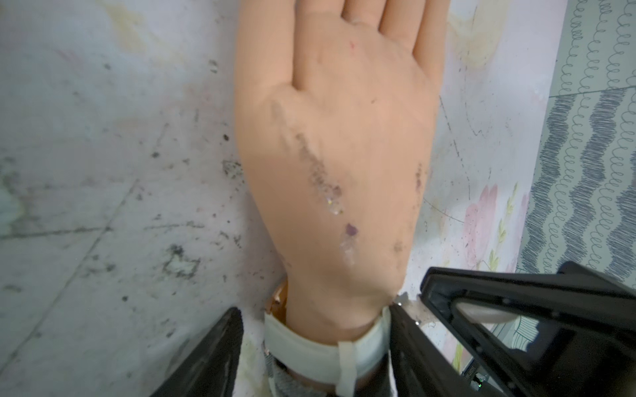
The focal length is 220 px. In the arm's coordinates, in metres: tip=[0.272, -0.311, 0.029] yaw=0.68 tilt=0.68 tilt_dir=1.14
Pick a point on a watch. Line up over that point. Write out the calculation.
Watch: pixel (320, 353)
Where the gripper would land: (313, 319)
Offset right in the picture ≈ -0.009 m (measured parallel to the ground, though from here the point appears right of the landing spot)
Offset up in the picture ≈ 0.001 m
Picture right, in the arm's axes = (cos(yaw), sin(yaw)) = (cos(0.68), sin(0.68)) = (0.778, 0.629)
Picture up, in the arm's axes = (-sin(yaw), cos(yaw)) = (-0.629, 0.778)
Move = offset right × picture right + offset up × picture up = -0.009 × (0.778, 0.629) + 0.001 × (-0.629, 0.778) = (-0.008, -0.005) m
Goal = tip + move = (0.272, -0.311) + (-0.008, -0.005) = (0.264, -0.316) m
Length of the move = √((-0.008)² + (-0.005)²) = 0.009 m
Lined up before moving (within 0.02 m)? 0.009 < 0.02, so yes
